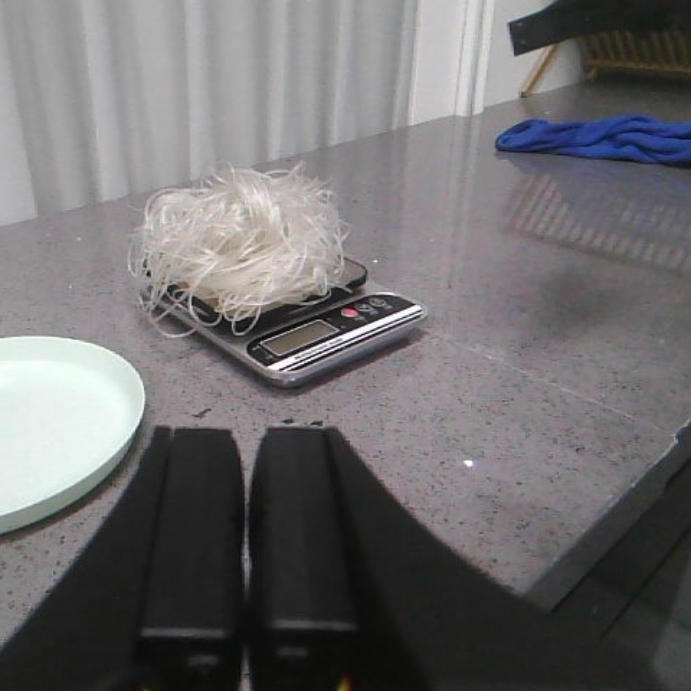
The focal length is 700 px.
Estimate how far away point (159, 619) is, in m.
0.073
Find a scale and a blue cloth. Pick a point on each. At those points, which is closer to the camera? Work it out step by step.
Scale: pixel (295, 344), depth ≈ 47.3 cm
Blue cloth: pixel (628, 137), depth ≈ 93.3 cm
Comparison: 47.3 < 93.3
Closer: scale
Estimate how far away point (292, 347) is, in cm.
47.1
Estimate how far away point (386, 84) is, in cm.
109.0
